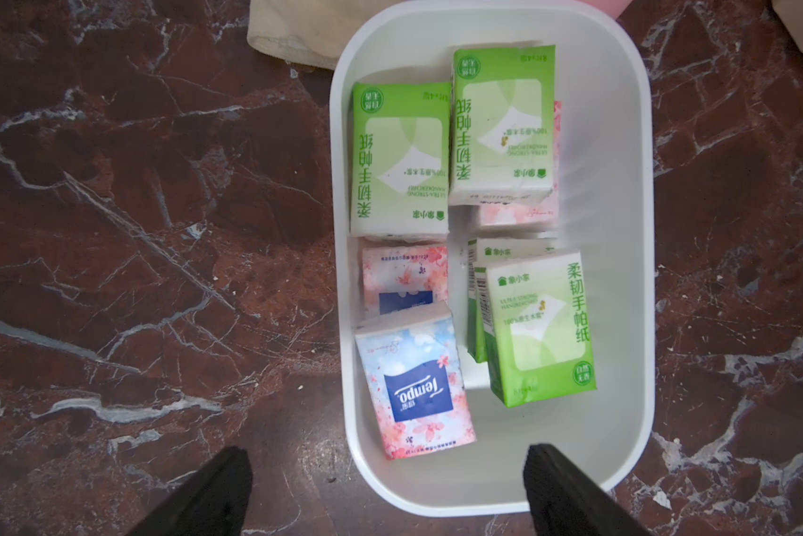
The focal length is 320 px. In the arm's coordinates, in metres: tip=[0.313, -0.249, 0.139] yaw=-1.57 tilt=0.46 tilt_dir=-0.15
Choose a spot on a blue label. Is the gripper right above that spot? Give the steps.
Blue label: pixel (418, 388)
Where the gripper would land: (376, 381)
Error right in the picture: about 0.023 m
Error up in the picture: about -0.003 m
Picture right, in the arm's axes = (cos(yaw), sin(yaw)) = (cos(-1.57), sin(-1.57)) = (0.001, -1.000)
Picture up, in the arm's axes = (-sin(yaw), cos(yaw)) = (1.000, 0.001)
Move = error right * picture right + error up * picture up = 0.023 * (0.001, -1.000) + (-0.003) * (1.000, 0.001) = (-0.003, -0.023) m
Target = tip + move = (0.313, -0.249) + (-0.003, -0.023) = (0.310, -0.272) m
Length of the move = sqrt((-0.003)^2 + (-0.023)^2) = 0.023 m
Lined up (within 0.02 m)? 0.023 >= 0.02, so no
